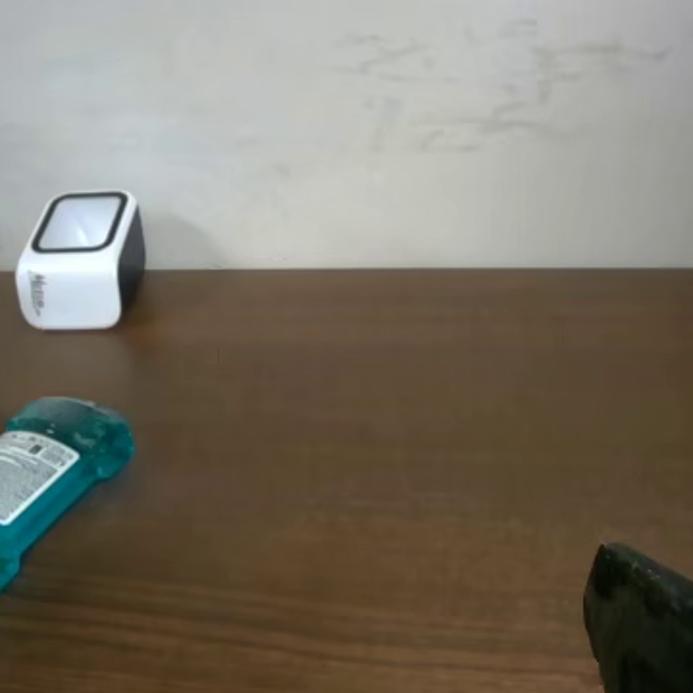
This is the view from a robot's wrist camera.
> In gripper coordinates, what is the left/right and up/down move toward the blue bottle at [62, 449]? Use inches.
The sideways and vertical offset from the gripper's axis to the blue bottle at [62, 449] is 4.9 in to the left and 4.9 in down.
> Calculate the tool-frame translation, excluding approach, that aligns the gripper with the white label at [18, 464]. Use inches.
Go 5.7 in to the left and 4.9 in down.
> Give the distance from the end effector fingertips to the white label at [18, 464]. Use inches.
About 11.0 in from the white label at [18, 464].
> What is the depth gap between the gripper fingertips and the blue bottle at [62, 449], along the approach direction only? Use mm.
Looks like 216 mm.
